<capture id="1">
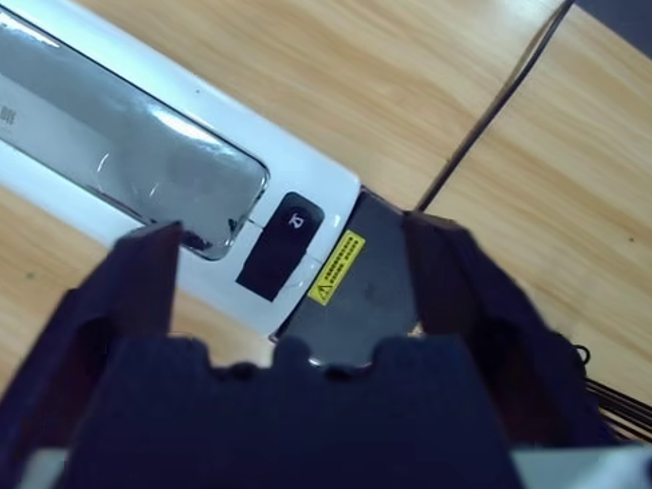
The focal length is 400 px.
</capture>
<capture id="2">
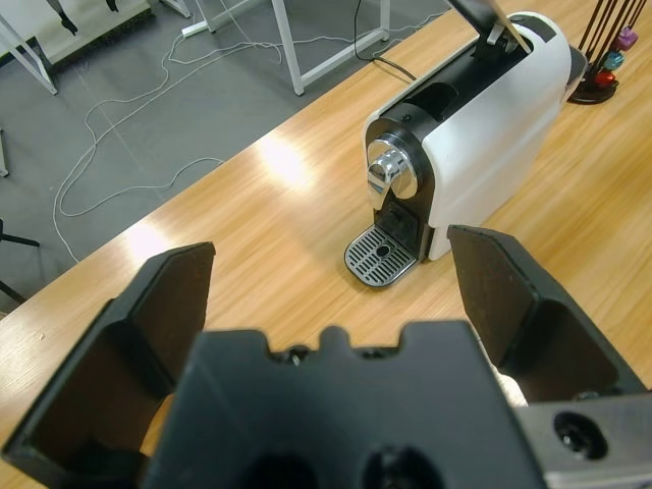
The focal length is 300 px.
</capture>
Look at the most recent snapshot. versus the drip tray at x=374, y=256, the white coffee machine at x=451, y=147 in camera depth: closer
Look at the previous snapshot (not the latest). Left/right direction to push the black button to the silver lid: left.
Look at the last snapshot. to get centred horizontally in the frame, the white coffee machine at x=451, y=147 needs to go left.
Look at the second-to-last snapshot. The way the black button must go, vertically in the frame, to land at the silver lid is up.
